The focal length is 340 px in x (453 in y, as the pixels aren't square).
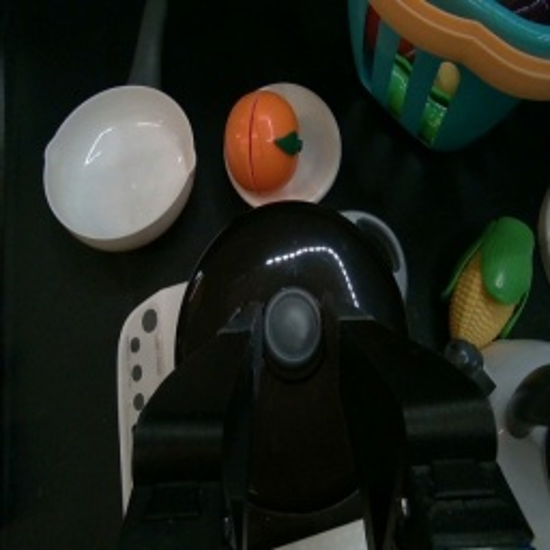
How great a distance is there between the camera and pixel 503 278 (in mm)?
224

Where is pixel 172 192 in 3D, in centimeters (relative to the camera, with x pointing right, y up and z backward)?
(-8.9, 5.2, -28.9)

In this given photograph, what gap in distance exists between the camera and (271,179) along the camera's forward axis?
10.13 inches

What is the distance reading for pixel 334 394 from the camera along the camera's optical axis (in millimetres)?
146

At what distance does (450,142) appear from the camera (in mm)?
274

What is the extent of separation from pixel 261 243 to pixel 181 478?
0.11 m

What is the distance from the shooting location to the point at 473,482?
69 millimetres

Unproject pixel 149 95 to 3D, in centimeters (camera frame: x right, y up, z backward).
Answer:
(-11.2, 11.7, -29.5)

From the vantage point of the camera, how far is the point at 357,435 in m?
0.11

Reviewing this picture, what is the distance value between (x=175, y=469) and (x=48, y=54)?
16.25 inches

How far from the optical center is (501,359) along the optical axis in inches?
8.31

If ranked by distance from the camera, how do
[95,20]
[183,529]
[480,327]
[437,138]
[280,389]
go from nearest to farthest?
1. [183,529]
2. [280,389]
3. [480,327]
4. [437,138]
5. [95,20]

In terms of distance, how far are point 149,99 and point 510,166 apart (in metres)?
0.32

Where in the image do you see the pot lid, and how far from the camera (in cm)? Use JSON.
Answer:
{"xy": [291, 325], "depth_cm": 14.2}

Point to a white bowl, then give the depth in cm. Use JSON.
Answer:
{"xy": [121, 162], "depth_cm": 29.8}

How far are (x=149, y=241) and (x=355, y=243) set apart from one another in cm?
16.9

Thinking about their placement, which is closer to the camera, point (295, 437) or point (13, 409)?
point (295, 437)

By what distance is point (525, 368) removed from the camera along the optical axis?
19.8 cm

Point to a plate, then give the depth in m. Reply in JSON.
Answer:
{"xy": [321, 142], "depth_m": 0.298}

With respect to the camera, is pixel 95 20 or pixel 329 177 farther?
pixel 95 20
